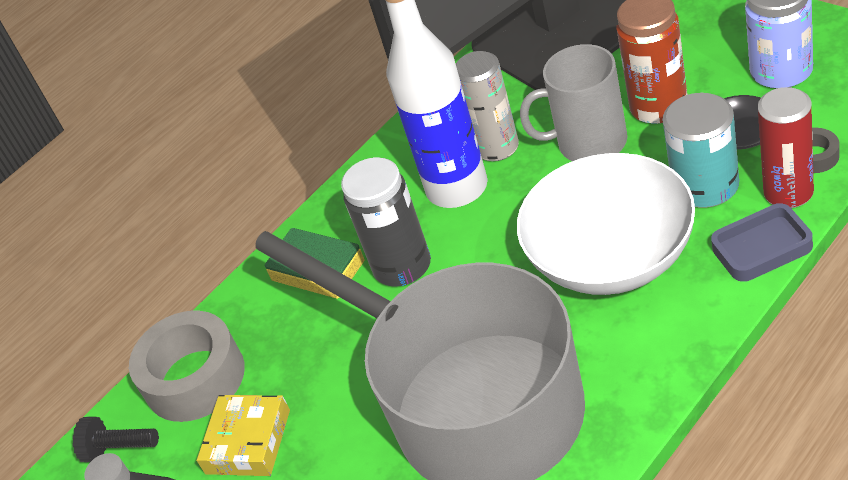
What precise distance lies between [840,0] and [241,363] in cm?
202.2

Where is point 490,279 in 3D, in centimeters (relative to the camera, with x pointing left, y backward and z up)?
(-6.7, -132.4, -4.0)

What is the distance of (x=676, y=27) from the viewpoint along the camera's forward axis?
146.7 cm

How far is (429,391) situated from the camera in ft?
4.462

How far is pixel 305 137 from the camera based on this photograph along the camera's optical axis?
121.12 inches

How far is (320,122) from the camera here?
3.101m

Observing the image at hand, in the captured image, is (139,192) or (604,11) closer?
(604,11)

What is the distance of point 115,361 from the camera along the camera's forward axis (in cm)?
273.0

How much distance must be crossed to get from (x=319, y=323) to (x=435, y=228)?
0.178m

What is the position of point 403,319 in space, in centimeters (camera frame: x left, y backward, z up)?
(2.1, -132.7, -8.0)

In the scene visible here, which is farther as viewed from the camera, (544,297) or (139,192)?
(139,192)

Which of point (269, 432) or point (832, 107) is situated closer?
point (269, 432)

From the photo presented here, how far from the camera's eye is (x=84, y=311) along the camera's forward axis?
285.3cm

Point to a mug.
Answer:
(584, 110)

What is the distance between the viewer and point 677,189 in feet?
4.626

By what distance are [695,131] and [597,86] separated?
0.442ft

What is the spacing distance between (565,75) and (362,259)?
12.60 inches

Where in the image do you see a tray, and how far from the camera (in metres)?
[762,242], 1.392 metres

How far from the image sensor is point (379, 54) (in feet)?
10.581
